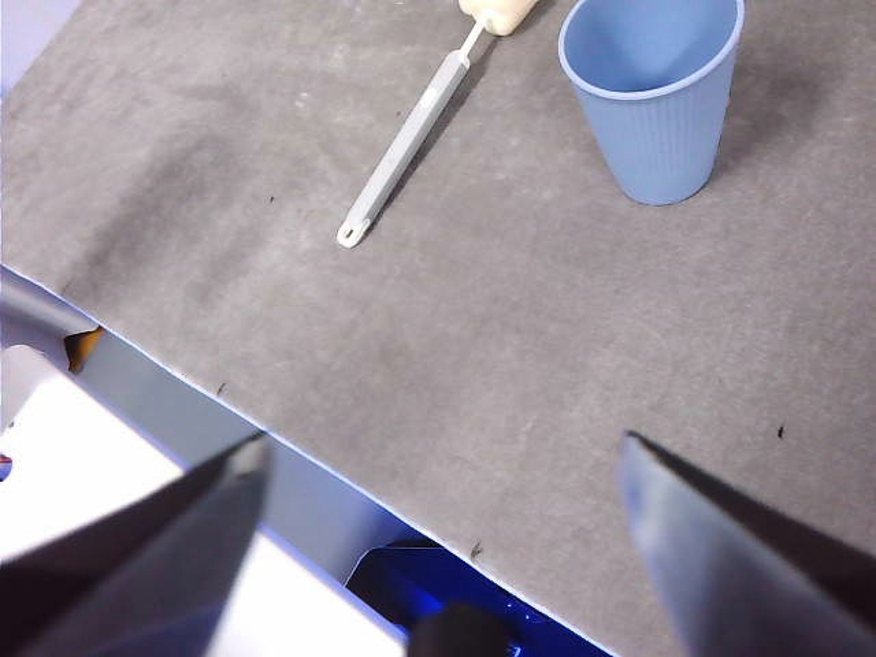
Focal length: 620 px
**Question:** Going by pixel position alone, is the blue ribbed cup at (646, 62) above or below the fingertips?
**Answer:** Above.

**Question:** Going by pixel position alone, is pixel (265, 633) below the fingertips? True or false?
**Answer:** True.

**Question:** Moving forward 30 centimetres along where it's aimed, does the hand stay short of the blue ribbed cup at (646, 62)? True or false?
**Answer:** False.

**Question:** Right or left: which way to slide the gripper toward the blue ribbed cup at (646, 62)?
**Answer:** Right.

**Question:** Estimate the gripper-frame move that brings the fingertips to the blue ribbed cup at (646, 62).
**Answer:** Right: 10.9 centimetres, up: 8.5 centimetres, forward: 25.3 centimetres.

